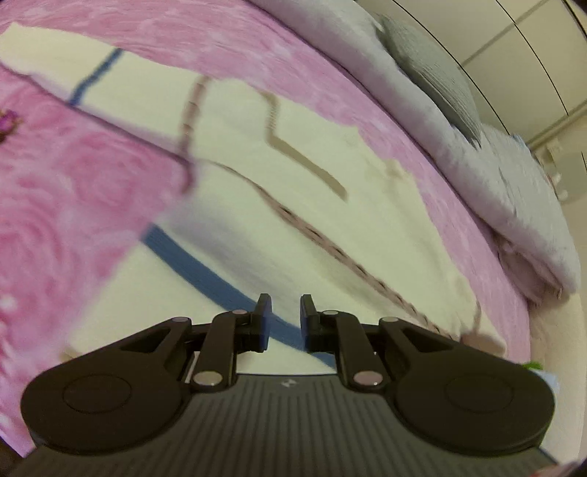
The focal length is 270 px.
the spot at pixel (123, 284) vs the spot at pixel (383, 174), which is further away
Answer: the spot at pixel (383, 174)
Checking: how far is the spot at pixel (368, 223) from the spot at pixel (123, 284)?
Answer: 30.5 cm
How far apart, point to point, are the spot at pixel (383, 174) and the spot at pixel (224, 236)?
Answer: 34.1 cm
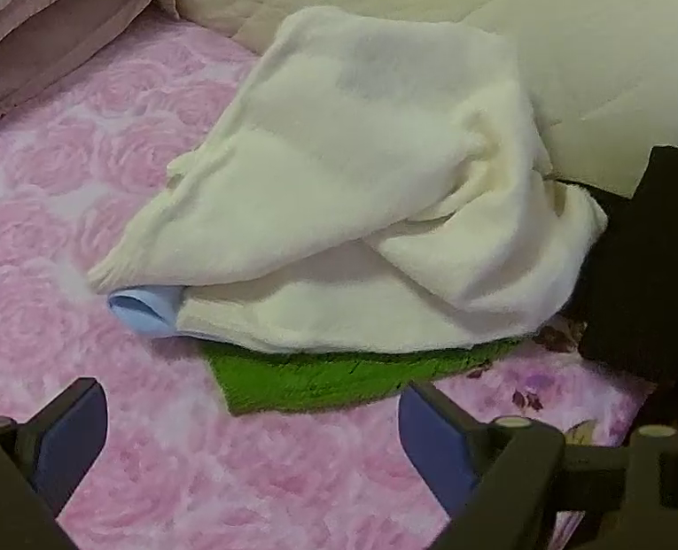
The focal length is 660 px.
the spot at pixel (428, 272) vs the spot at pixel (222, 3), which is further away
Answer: the spot at pixel (222, 3)
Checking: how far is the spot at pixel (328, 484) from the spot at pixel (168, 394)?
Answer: 16.5 cm
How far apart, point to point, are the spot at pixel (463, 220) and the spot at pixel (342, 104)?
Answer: 14.0 cm
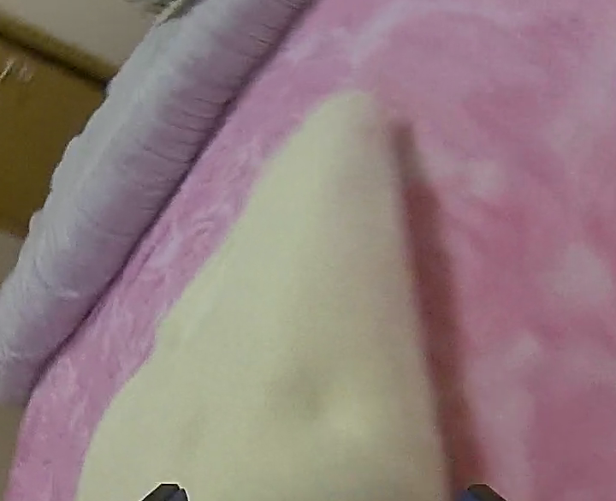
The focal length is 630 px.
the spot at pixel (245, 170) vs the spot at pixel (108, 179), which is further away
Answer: the spot at pixel (108, 179)
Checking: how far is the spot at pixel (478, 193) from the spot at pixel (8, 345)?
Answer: 108.0 cm
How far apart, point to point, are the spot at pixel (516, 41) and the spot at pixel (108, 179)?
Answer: 63.8 cm
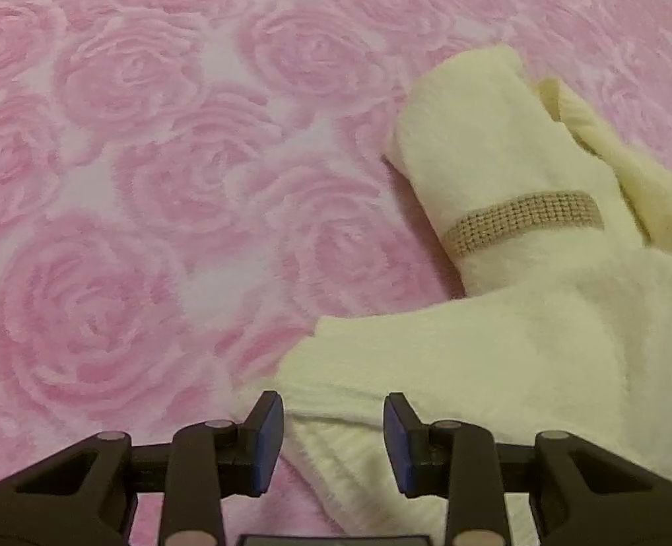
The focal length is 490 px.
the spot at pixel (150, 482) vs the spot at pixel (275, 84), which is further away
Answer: the spot at pixel (275, 84)
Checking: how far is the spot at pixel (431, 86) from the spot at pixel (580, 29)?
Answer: 32.6 cm
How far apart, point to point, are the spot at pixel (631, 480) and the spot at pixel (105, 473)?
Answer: 9.5 cm
